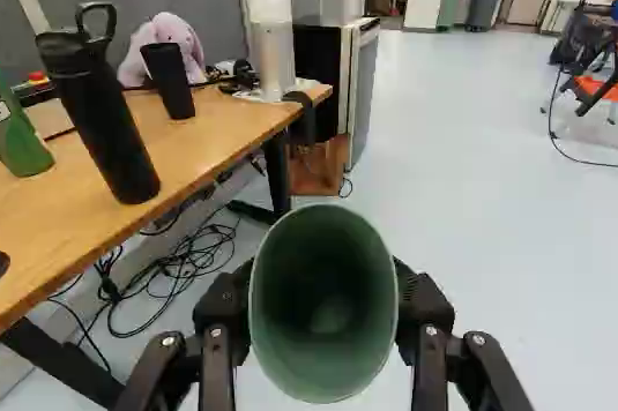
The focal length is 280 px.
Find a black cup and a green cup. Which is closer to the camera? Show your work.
Black cup: pixel (168, 80), depth ≈ 67.1 cm
Green cup: pixel (326, 379), depth ≈ 12.8 cm
Comparison: 12.8 < 67.1
Answer: green cup
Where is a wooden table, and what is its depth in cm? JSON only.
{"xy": [194, 154], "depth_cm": 60.2}
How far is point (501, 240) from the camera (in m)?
1.380
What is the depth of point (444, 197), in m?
1.639
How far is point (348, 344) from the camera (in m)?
0.157
